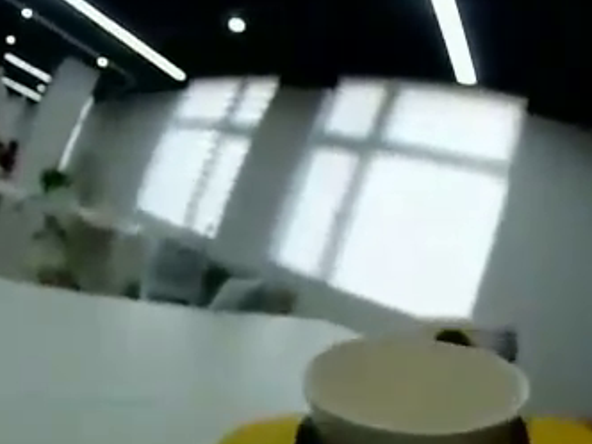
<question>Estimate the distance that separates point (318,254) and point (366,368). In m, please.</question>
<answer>2.848 m</answer>
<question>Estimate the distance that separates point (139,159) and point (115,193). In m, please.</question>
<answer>0.588 m</answer>
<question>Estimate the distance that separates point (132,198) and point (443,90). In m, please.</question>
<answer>3.769 m</answer>
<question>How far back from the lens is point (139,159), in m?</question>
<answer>4.730 m</answer>
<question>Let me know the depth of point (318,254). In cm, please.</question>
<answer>294.5 cm</answer>
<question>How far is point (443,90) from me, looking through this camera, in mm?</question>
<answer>2788 mm</answer>
